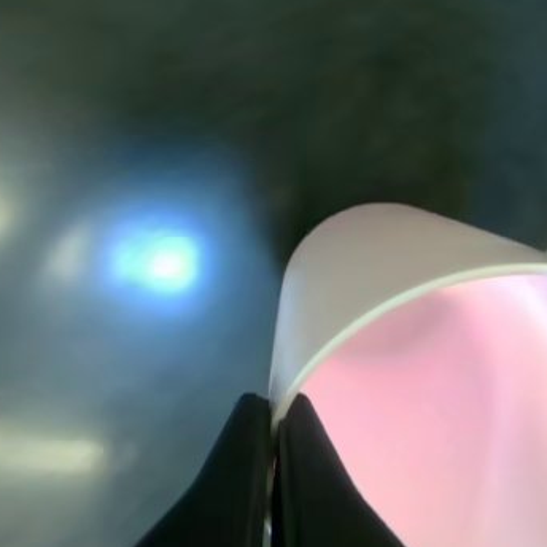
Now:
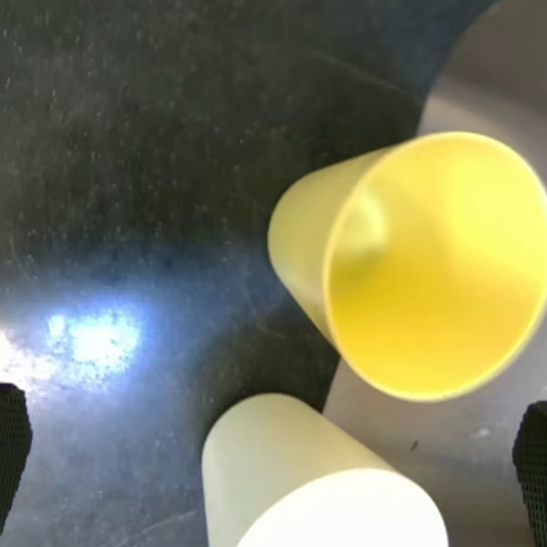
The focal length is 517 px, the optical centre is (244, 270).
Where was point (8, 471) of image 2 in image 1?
on the gripper
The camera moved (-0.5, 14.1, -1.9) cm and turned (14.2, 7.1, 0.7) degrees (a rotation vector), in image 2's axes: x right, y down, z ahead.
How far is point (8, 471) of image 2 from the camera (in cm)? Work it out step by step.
Match in image 1: it moves with the camera, so can't triangulate
Depth ≈ 9.9 cm
